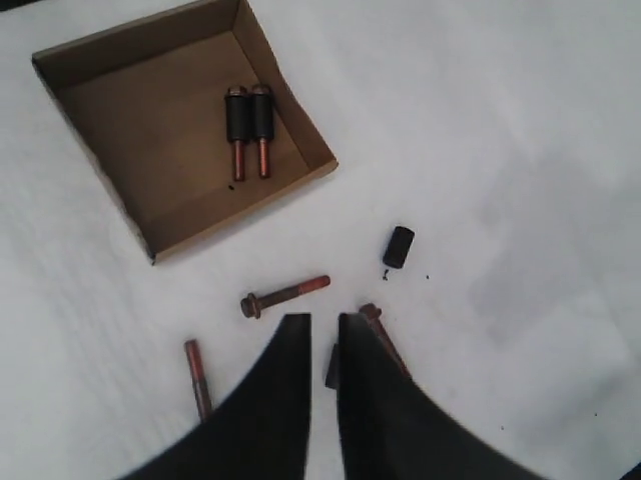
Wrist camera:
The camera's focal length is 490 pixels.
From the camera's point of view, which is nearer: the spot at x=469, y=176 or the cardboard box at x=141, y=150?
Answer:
the cardboard box at x=141, y=150
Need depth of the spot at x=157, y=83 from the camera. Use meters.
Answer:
0.393 m
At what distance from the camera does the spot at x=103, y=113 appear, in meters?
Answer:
0.375 m
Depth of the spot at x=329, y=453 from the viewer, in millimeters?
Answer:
401 mm
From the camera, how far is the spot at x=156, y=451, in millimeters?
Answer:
347 mm
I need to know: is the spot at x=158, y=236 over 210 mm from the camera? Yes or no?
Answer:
yes
